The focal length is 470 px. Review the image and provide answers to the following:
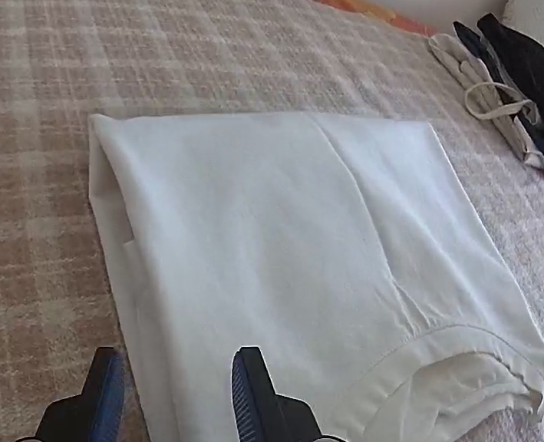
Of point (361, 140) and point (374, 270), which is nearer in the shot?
point (374, 270)

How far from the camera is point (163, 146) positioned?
0.195 m

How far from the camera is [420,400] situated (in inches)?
7.04

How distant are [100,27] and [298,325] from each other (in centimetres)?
23.8

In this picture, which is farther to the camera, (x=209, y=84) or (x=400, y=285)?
(x=209, y=84)

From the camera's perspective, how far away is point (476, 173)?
1.305 ft

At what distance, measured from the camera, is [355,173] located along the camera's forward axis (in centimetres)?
23.4

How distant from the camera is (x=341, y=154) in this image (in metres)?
0.238

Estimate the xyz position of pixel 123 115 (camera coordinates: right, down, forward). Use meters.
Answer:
(-0.078, -0.057, 0.241)

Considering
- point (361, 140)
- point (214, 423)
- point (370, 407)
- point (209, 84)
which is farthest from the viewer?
point (209, 84)

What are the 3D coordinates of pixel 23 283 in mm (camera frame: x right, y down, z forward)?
(-95, 24, 162)

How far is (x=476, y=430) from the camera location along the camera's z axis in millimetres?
217

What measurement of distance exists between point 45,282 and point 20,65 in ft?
0.469

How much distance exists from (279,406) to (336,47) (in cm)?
38.9

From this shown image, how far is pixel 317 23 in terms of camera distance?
1.451 feet

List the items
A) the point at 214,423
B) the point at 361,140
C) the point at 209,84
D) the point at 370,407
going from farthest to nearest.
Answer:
1. the point at 209,84
2. the point at 361,140
3. the point at 370,407
4. the point at 214,423

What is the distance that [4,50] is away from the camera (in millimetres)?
235

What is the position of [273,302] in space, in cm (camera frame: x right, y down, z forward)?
(0.1, 3.0, 17.4)

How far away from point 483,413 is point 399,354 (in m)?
0.061

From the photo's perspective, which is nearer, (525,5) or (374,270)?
(374,270)

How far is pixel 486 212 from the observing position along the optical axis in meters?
0.363

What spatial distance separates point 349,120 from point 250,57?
0.375 ft

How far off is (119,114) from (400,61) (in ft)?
1.148
